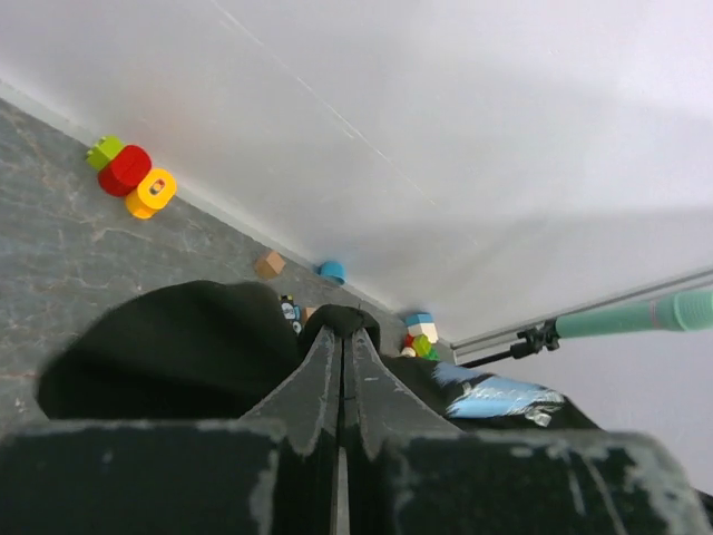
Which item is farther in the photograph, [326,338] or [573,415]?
[573,415]

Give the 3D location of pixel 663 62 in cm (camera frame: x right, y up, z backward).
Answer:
(34.8, 23.2, -54.7)

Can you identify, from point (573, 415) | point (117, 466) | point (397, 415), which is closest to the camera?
point (117, 466)

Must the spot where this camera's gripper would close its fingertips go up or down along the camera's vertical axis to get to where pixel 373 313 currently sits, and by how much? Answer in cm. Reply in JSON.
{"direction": "down", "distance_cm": 7.1}

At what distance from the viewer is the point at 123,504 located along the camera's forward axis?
3.0 centimetres

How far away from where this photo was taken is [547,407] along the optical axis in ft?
1.502

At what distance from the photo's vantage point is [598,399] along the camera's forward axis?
38.41 inches

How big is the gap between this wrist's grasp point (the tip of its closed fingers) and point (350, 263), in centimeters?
72.1

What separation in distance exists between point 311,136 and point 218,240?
199mm

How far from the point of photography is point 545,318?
1.100 meters

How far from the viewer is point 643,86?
1.881 feet

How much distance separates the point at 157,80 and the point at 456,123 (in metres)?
0.357

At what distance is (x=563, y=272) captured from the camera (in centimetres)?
92.9

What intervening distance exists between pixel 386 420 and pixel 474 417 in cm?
35.2

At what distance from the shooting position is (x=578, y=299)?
1.028 m

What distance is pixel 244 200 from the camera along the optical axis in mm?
710

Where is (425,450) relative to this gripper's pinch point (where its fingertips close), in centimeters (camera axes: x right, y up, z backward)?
(0.9, 0.7, 11.7)

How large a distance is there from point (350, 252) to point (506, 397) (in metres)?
0.460

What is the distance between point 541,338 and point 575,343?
1.466 ft

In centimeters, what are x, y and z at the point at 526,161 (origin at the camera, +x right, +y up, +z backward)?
(23.6, 14.8, -67.2)

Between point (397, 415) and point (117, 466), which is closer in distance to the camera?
point (117, 466)

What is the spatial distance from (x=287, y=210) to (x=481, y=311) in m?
0.532

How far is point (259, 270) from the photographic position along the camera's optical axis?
0.717 metres

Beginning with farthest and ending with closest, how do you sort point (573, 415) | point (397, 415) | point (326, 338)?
point (573, 415) → point (326, 338) → point (397, 415)

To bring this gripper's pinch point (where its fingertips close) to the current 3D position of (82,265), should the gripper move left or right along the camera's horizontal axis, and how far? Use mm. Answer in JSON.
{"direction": "left", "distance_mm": 289}

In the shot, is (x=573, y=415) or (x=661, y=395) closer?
(x=573, y=415)

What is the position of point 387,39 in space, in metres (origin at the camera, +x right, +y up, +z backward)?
(0.032, 0.241, -0.509)
